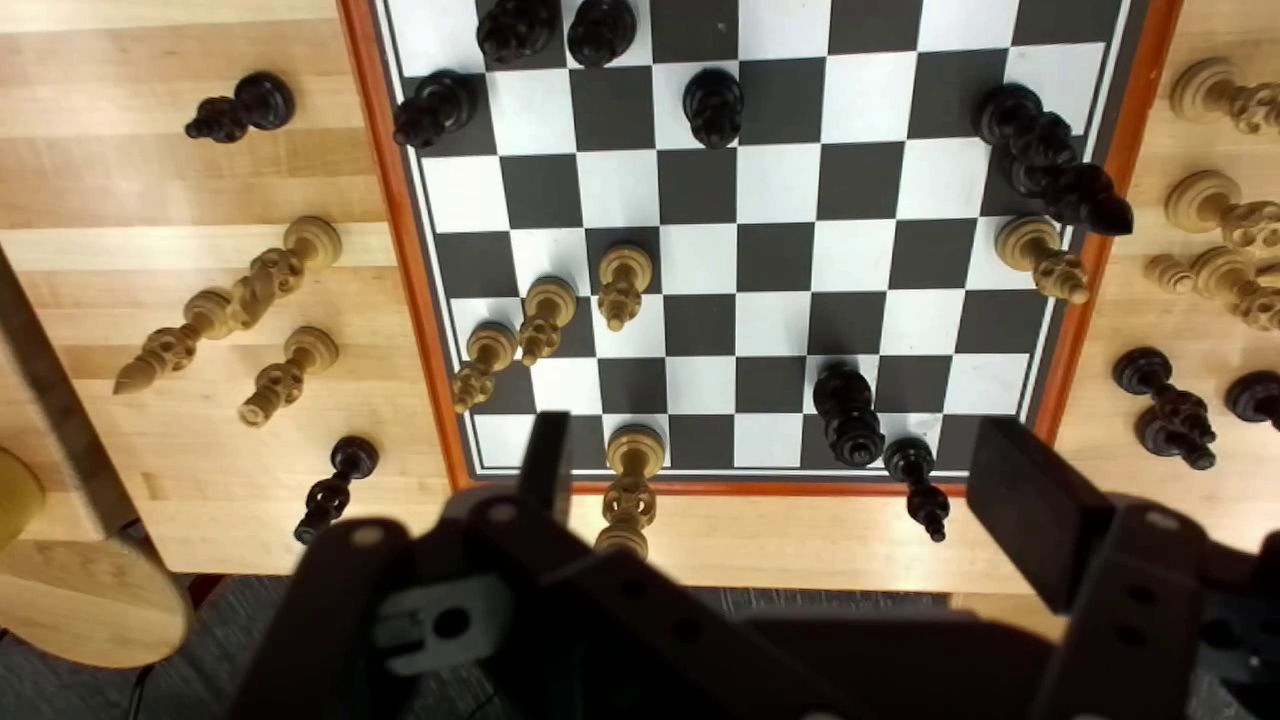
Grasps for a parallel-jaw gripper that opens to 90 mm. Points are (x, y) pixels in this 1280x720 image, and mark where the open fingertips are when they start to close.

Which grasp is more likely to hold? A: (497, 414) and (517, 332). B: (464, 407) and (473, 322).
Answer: B

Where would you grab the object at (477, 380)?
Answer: [[477, 406], [482, 329]]

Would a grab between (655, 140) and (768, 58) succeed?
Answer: Yes

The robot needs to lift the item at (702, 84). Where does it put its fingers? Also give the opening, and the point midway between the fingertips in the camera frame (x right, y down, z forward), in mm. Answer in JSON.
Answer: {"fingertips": [[668, 110], [762, 101]], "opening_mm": 42, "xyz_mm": [32, -113, 326]}

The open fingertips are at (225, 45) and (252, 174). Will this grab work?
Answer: Yes

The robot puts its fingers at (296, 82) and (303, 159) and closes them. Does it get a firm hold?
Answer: No

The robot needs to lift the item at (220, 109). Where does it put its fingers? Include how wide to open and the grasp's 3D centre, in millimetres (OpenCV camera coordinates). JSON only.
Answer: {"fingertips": [[212, 69], [265, 154]], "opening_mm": 43, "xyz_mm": [-195, -120, 356]}

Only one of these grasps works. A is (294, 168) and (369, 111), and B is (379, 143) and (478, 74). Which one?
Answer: B

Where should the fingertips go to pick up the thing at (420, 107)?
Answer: [[386, 62], [473, 163]]

